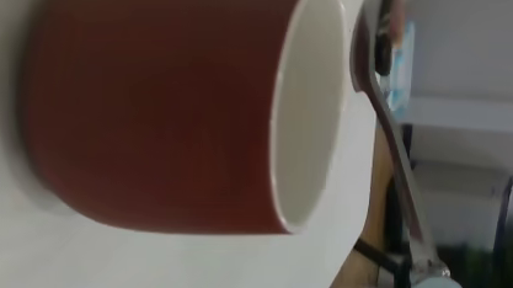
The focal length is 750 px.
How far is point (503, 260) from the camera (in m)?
4.196
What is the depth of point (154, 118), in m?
0.218
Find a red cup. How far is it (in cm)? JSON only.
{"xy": [161, 102], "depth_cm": 21.6}
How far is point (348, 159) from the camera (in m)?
0.714
